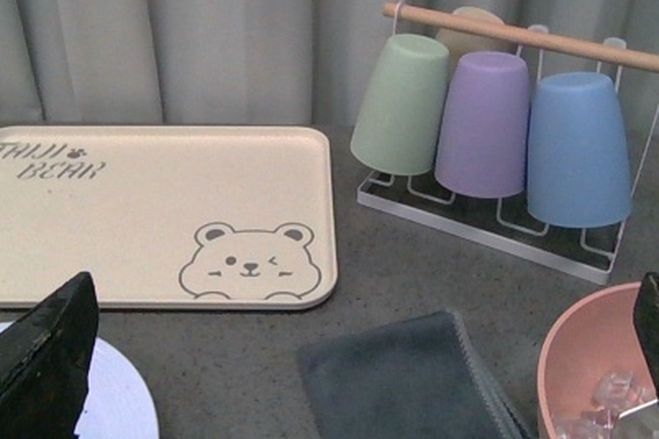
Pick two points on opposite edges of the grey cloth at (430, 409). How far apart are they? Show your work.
Real size ≈ 12.2 cm
Endpoints: (322, 437), (501, 391)
Size in the image = sqrt((501 - 322)^2 + (437 - 391)^2) = 185 px
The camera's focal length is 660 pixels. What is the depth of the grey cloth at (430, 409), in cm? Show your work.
Depth = focal length * real size / size in the image = 660 * 12.2 / 185 = 43.5 cm
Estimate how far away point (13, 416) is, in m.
0.07
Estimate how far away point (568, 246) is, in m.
0.56
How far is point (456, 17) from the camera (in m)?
0.57
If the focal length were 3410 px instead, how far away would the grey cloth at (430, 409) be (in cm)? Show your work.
Depth = focal length * real size / size in the image = 3410 * 12.2 / 185 = 224.9 cm
